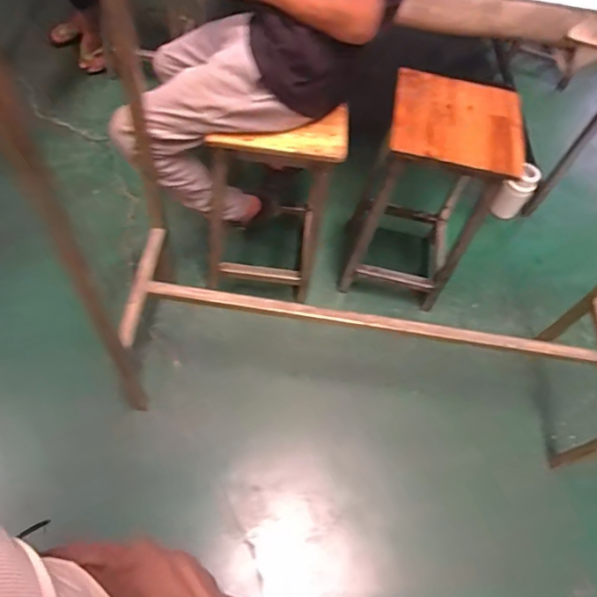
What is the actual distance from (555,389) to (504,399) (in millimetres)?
187

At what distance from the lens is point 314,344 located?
151.0 centimetres

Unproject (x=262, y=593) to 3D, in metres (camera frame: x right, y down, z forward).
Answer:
(-0.084, 0.700, 1.196)

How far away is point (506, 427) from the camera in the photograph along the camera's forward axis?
145.7 centimetres

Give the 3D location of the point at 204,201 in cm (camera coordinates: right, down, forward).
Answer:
(-24.0, -24.9, 129.1)

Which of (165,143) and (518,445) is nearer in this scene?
(165,143)

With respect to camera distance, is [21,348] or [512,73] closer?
[21,348]

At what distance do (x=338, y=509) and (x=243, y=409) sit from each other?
1.215ft

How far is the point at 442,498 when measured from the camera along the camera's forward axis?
1342 millimetres

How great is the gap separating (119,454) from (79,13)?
1.64 meters

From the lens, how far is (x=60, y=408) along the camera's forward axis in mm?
1415

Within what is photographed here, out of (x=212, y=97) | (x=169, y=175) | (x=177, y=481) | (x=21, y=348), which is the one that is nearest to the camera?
(x=212, y=97)

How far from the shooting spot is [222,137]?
1.10 meters

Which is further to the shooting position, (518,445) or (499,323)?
(499,323)

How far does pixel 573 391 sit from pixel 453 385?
401mm

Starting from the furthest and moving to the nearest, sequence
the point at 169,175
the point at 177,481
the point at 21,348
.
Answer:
the point at 21,348
the point at 177,481
the point at 169,175

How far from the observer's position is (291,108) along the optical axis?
1080mm

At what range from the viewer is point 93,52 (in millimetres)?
1992

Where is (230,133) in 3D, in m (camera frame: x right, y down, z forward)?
(-0.148, -0.359, 1.097)

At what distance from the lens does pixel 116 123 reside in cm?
105.8

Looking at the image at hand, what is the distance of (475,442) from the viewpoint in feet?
4.69

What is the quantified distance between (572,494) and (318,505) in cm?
69.5

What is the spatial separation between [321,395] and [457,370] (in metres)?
0.42
